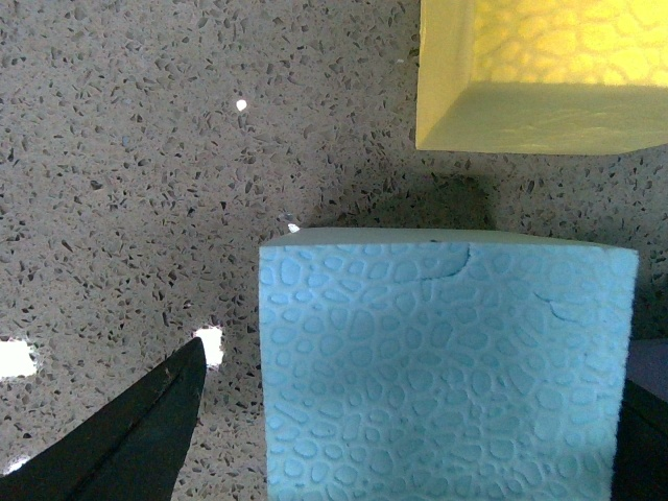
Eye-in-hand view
gripper tip distance to the blue block: 35 millimeters
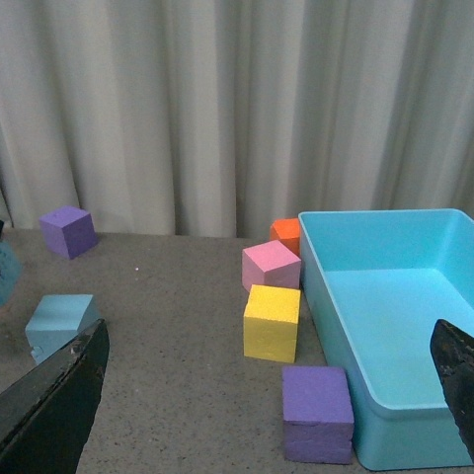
gripper tip distance to the yellow cube near 272,311: 344 millimeters
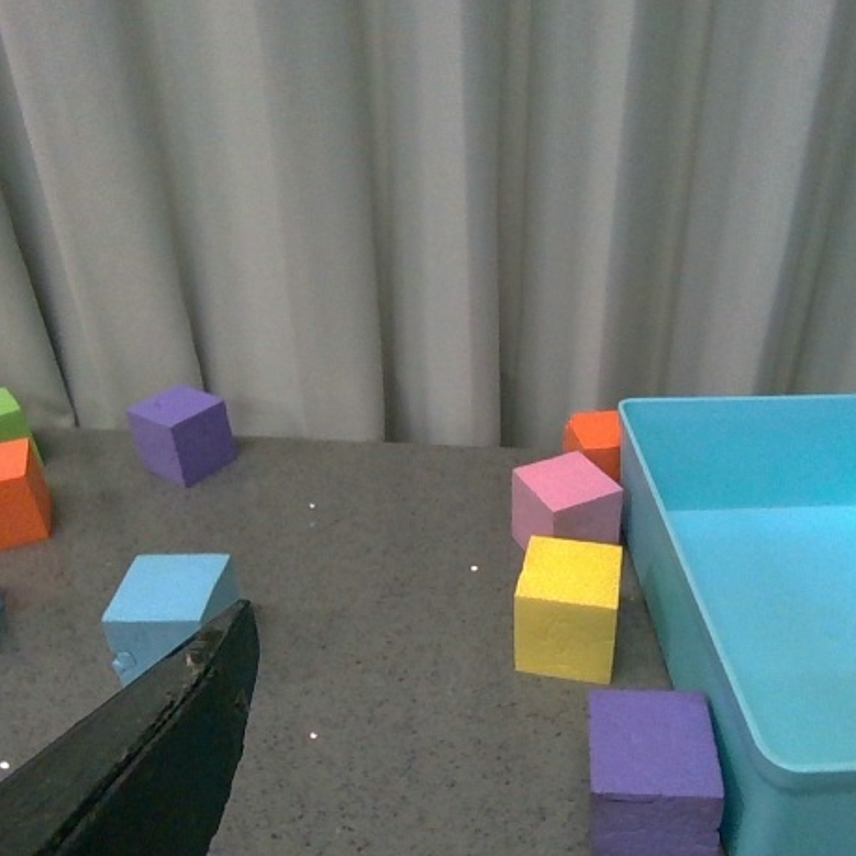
gripper tip distance to the purple cube near 655,757: 276 millimeters
